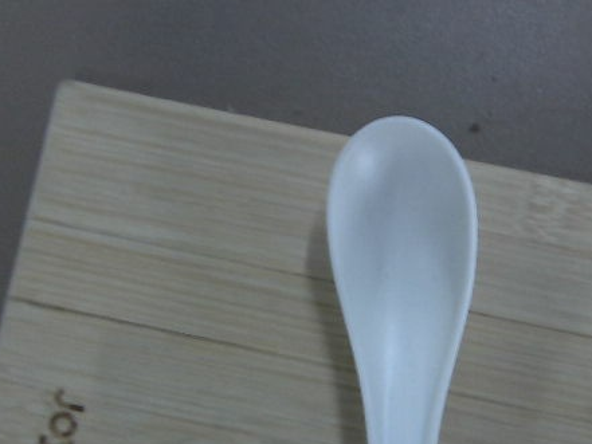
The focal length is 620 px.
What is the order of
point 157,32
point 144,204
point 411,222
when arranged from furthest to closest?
point 157,32 > point 144,204 > point 411,222

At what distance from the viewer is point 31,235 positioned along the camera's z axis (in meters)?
0.180

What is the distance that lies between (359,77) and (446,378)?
0.095 meters

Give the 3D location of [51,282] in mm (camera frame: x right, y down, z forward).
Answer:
(-67, 17, 177)

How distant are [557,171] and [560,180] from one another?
0.057ft

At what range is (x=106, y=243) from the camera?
17.7 centimetres

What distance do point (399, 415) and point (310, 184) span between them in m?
0.066

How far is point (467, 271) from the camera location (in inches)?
6.07

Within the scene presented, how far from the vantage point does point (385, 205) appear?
15.8 centimetres

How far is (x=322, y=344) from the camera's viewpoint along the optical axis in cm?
16.9

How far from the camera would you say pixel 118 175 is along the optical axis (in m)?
0.179

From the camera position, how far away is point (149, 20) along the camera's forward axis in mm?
200

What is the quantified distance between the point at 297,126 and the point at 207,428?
8.7cm

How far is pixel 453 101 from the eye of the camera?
0.189m

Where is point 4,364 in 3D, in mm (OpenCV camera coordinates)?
(-80, 39, 176)

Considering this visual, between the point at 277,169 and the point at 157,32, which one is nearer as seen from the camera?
the point at 277,169

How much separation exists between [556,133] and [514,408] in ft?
0.274

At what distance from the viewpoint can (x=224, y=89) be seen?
0.195 m

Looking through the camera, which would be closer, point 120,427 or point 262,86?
point 120,427

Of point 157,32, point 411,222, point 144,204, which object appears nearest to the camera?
point 411,222

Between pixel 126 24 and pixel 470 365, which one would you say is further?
pixel 126 24

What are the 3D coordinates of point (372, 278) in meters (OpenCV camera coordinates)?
(0.019, 0.014, 0.155)
